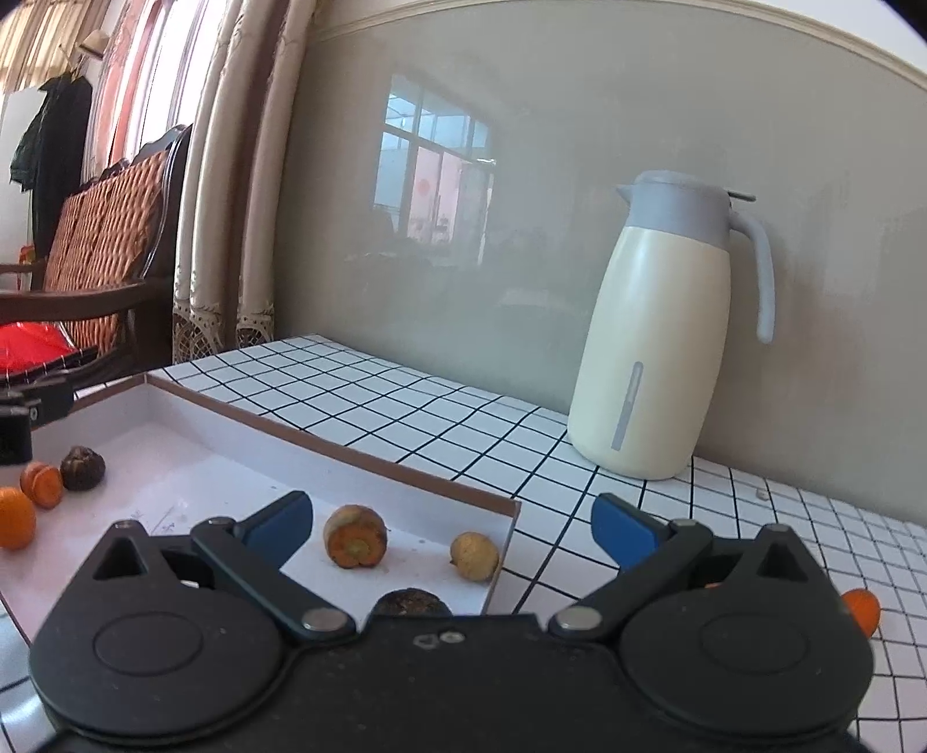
Teleop here, how wide is the small yellowish fruit at (475,556) so I can set the jaws? ~30 mm.
What's the camera depth reading for the small yellowish fruit at (475,556)? ~228 mm.
Can you tell how far the cream jug at (667,348) is from the camera? ~332 mm.
Estimate the distance that separates the small yellowish fruit at (475,556) and the checked tabletop at (406,406). ~256 mm.
How much distance separates the camera from the checked tabletop at (406,406)? ~463 mm.
